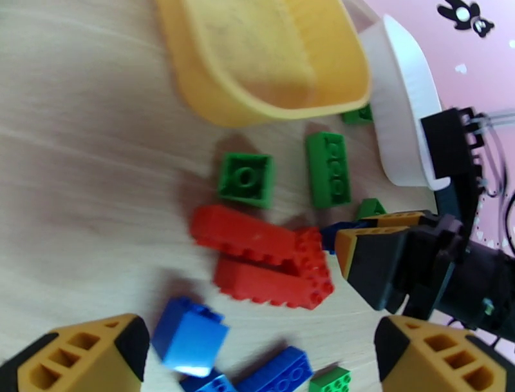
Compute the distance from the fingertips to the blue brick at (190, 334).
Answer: 6.7 centimetres
